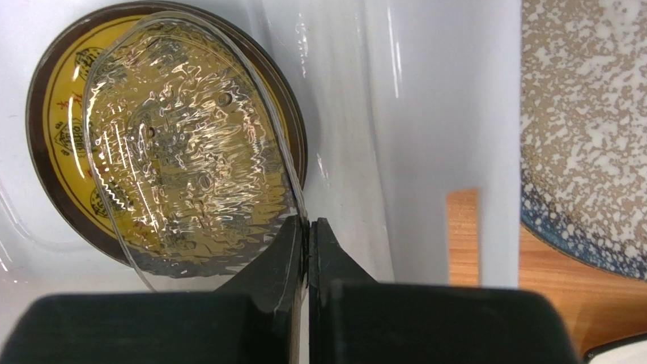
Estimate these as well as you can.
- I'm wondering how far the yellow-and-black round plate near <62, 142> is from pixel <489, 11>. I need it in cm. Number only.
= 23.4
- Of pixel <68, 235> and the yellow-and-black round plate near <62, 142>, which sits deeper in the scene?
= pixel <68, 235>
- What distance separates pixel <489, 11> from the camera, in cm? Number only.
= 18.1
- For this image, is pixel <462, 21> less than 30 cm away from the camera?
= Yes.
